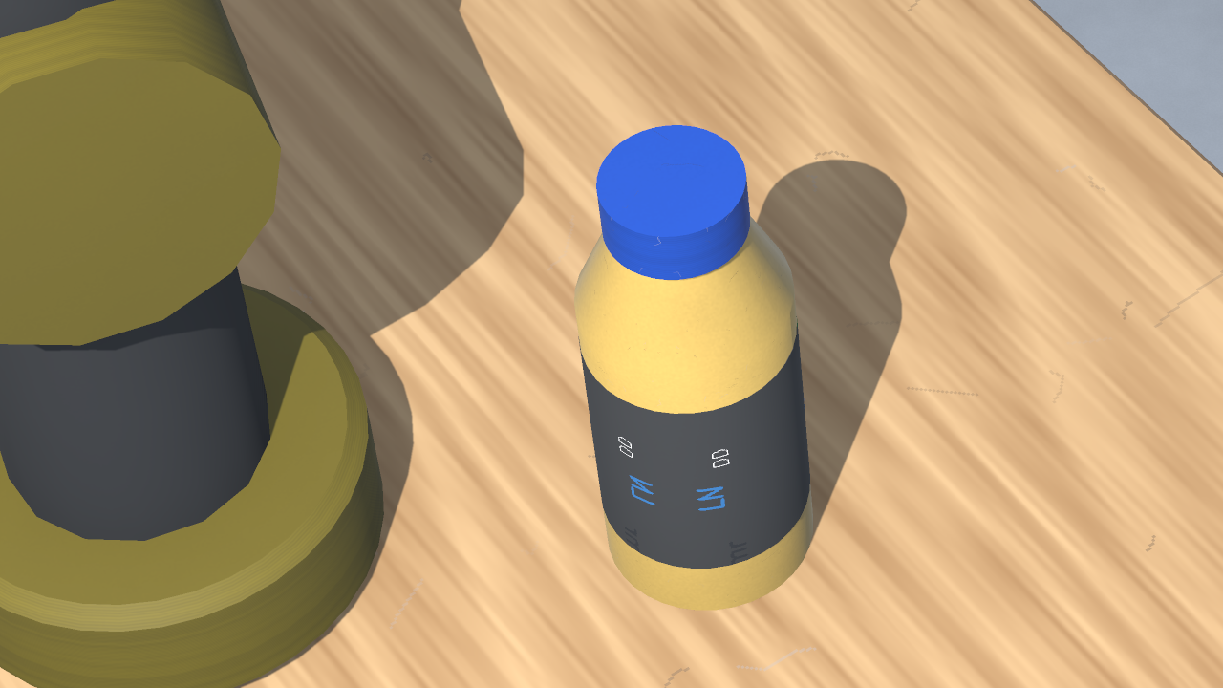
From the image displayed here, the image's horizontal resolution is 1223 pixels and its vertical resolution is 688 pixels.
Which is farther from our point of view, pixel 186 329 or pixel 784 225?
pixel 784 225

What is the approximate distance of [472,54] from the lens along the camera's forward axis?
105.4 cm

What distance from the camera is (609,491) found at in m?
0.927

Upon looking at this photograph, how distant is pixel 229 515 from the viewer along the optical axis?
3.031 feet

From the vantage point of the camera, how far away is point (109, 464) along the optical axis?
90.2 cm

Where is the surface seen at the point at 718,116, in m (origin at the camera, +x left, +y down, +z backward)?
(-0.025, -0.054, -1.034)

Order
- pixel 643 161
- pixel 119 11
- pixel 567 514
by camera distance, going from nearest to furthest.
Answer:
pixel 119 11 < pixel 643 161 < pixel 567 514

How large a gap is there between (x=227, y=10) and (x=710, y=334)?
23.9cm

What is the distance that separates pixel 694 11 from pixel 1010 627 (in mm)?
200

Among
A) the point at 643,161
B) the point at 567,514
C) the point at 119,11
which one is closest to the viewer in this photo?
the point at 119,11

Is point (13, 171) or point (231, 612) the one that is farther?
point (231, 612)

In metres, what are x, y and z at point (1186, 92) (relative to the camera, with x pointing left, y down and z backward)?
(-0.278, -0.122, -2.108)

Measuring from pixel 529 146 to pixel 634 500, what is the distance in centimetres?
14.1

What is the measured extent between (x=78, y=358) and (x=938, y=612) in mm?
194

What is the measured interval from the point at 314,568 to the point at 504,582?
0.047 m

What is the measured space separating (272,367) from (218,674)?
69mm

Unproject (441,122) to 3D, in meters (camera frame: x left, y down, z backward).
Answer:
(0.040, -0.053, -1.041)

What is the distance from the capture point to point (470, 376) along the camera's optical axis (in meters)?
0.989

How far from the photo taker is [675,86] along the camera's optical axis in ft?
3.417

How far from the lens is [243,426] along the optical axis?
919 mm

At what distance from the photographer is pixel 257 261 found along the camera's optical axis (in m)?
1.017

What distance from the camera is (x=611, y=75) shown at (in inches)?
41.18
